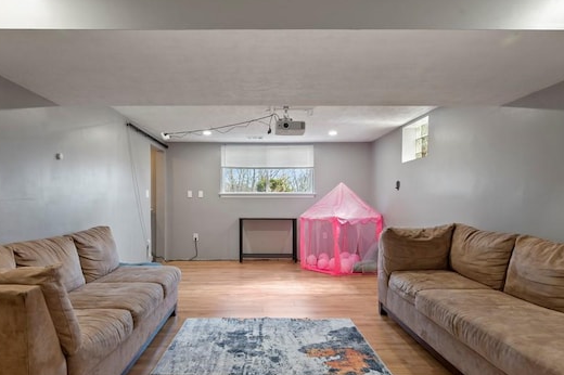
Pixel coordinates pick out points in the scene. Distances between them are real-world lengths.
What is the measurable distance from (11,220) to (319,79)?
235 centimetres

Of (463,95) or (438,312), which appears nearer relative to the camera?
(438,312)

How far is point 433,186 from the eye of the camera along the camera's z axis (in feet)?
13.8

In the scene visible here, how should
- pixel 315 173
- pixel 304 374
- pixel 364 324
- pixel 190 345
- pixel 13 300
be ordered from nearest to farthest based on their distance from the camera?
1. pixel 13 300
2. pixel 304 374
3. pixel 190 345
4. pixel 364 324
5. pixel 315 173

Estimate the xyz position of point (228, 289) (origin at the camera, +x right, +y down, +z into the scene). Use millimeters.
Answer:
(-676, 1284, 4185)

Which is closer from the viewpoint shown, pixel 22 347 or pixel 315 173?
pixel 22 347

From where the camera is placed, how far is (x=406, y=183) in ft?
16.4

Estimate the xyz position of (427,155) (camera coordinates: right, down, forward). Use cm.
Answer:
(180, -39, 437)

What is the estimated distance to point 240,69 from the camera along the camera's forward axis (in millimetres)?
2212

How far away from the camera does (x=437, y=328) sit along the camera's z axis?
7.59 ft

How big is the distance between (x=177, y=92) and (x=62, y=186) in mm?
1373

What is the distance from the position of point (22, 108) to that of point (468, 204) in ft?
13.2

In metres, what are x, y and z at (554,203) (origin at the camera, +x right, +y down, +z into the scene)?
(1.94, 0.12, 2.56)

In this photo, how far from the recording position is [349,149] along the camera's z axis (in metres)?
6.51

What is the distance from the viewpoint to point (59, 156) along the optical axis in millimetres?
2855

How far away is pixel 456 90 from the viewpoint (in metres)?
2.69

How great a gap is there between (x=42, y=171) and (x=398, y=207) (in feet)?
14.8

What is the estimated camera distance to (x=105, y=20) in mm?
1681

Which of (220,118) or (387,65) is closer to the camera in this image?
(387,65)

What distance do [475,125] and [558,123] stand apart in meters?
0.93

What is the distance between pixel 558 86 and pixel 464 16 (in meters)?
1.32

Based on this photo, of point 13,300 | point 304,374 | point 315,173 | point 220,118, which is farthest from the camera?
point 315,173

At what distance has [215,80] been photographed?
7.83 ft
